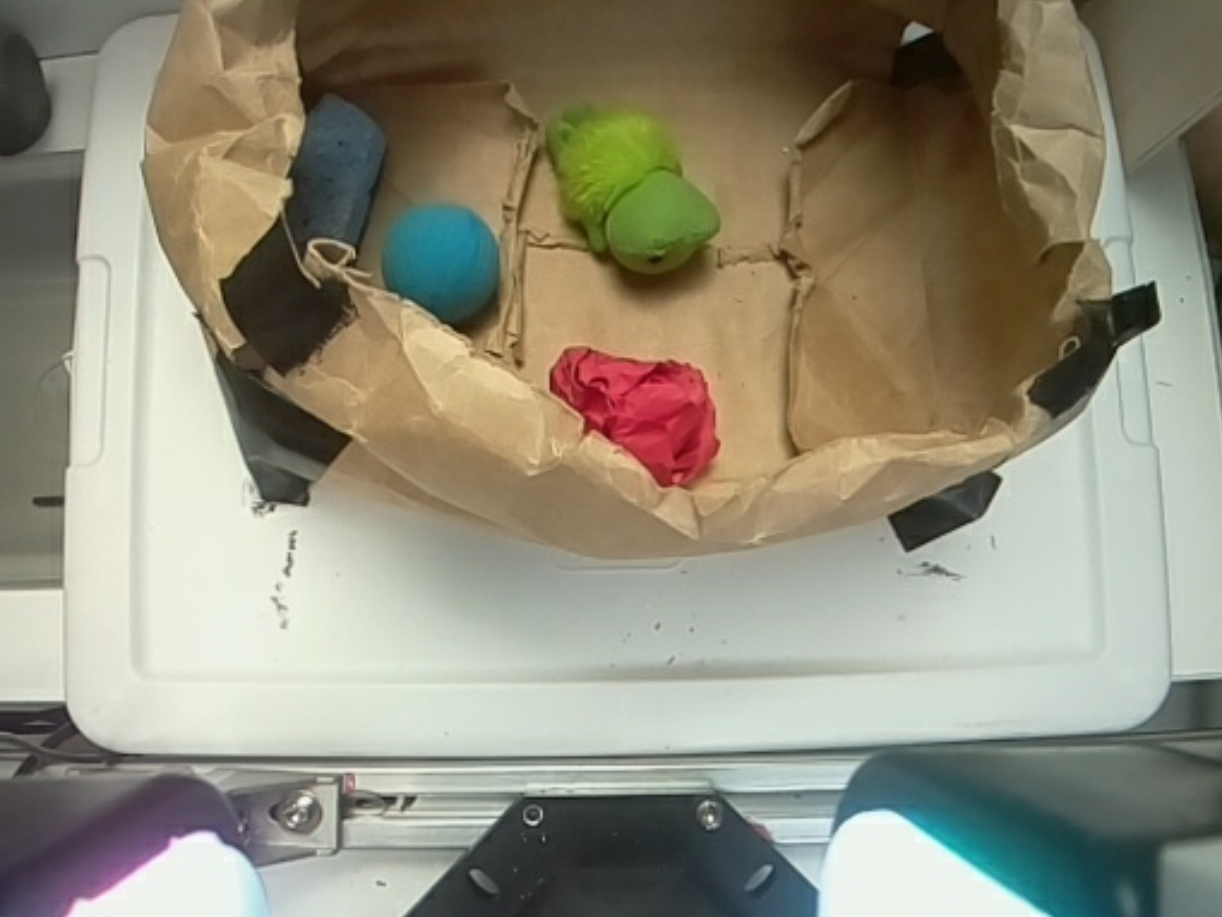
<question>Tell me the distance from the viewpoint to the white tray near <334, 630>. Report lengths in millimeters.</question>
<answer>Somewhere near 287 mm.</answer>
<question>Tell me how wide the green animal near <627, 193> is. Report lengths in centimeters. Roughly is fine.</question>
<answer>Maybe 4 cm.</answer>
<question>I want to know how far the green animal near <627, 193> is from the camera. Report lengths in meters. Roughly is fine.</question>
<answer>It's roughly 0.27 m from the lens.</answer>
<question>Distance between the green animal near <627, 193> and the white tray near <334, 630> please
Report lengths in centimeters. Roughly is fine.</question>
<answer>About 19 cm.</answer>
